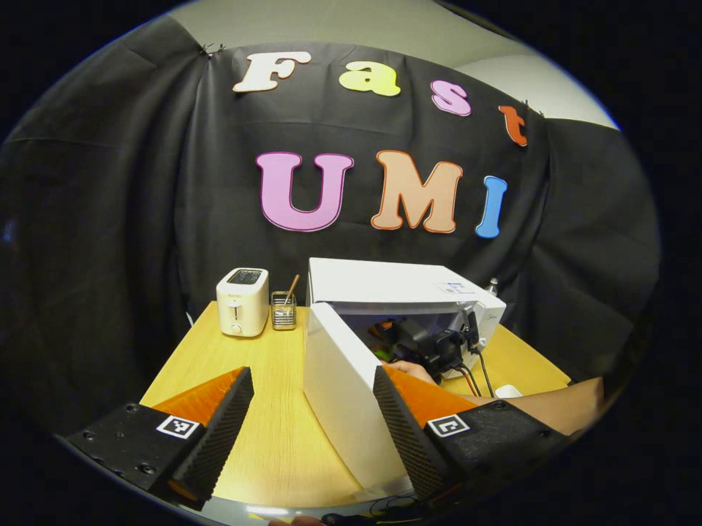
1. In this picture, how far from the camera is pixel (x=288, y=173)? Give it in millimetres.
674 mm
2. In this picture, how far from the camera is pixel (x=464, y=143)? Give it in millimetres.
737 mm
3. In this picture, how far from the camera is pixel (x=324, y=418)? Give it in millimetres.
293 mm
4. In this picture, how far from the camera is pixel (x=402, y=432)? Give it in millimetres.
79 mm
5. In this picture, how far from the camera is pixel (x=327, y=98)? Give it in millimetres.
609 mm
